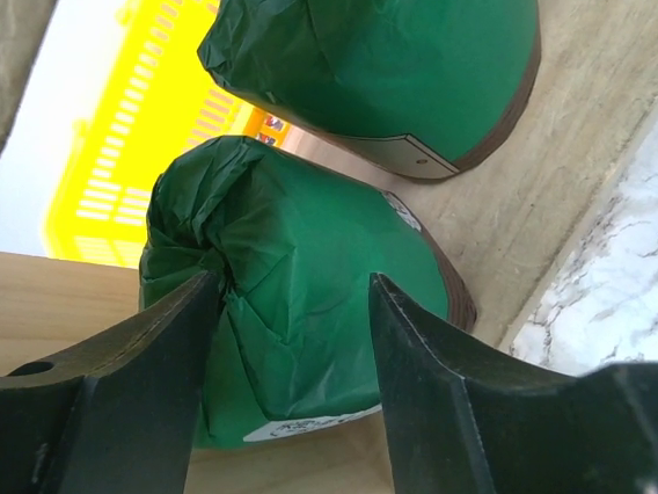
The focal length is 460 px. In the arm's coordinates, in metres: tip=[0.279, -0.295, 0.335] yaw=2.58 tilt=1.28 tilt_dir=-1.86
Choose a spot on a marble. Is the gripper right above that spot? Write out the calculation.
Marble: pixel (607, 309)
Going straight down, the gripper lands at: (291, 281)
Offset right in the picture ≈ 0.036 m
Offset up in the picture ≈ 0.013 m (as if seen from straight overhead; perspective puts the point's pixel below the landing spot)
Picture right, in the arm's axes = (cos(yaw), sin(yaw)) = (cos(2.58), sin(2.58)) = (-0.846, 0.533)
Picture up, in the arm's axes = (-sin(yaw), cos(yaw)) = (-0.533, -0.846)
Move = offset right × picture right + offset up × picture up = 0.036 × (-0.846, 0.533) + 0.013 × (-0.533, -0.846) = (-0.037, 0.008) m
Goal = tip + move = (0.279, -0.295) + (-0.037, 0.008) = (0.242, -0.287) m
Length of the move = √((-0.037)² + 0.008²) = 0.038 m
Lined up (within 0.02 m)? 0.038 ≥ 0.02, so no
